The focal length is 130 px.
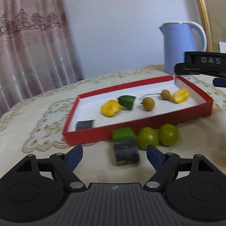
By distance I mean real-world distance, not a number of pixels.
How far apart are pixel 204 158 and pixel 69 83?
4.546 ft

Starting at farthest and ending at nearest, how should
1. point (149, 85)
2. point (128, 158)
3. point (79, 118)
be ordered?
point (149, 85) → point (79, 118) → point (128, 158)

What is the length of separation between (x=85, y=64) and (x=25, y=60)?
674 millimetres

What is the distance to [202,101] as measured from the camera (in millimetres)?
252

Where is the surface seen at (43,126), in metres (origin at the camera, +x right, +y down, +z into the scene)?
(-0.200, 0.039, 0.338)

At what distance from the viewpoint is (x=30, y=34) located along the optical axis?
2.488 feet

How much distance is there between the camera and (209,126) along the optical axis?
0.20 m

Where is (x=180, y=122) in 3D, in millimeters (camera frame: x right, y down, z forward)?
(133, 19, 231)

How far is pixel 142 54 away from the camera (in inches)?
45.51

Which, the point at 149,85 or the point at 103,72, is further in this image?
the point at 103,72

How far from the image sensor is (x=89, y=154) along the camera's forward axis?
0.713 ft

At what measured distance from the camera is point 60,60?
3.831 ft

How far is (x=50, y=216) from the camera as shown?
0.117ft

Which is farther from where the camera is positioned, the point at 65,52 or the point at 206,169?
the point at 65,52

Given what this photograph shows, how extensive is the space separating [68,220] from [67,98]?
490mm

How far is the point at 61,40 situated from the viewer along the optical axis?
3.685 feet

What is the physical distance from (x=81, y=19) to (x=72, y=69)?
0.57 metres
